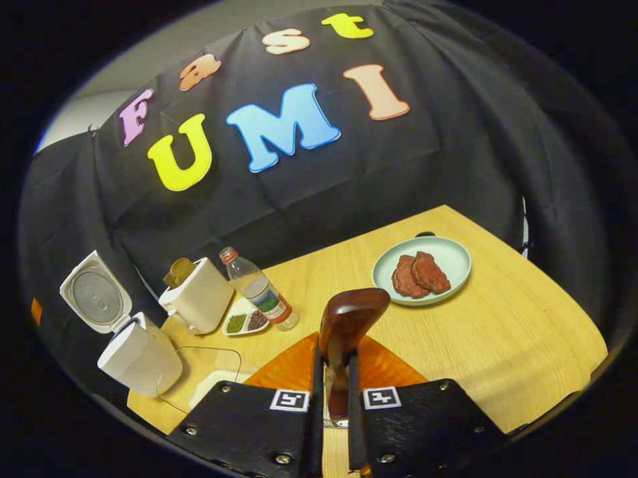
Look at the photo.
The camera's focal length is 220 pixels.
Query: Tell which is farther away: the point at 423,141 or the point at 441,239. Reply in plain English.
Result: Comparing how far the point at 423,141 and the point at 441,239 are from the camera, the farther is the point at 423,141.
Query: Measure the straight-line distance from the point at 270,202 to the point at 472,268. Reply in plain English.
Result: The estimated distance from the point at 472,268 to the point at 270,202 is 0.729 metres.
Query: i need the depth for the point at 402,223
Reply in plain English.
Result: The estimated depth of the point at 402,223 from the camera is 0.641 metres.
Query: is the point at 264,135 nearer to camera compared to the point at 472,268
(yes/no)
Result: No
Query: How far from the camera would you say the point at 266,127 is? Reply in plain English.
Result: The distance between the lens and the point at 266,127 is 0.708 metres.
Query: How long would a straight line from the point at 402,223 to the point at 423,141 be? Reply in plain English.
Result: distance from the point at 402,223 to the point at 423,141 is roughly 0.402 metres
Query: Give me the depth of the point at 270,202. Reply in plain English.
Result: Along the camera's viewing axis, the point at 270,202 is 0.824 metres out.
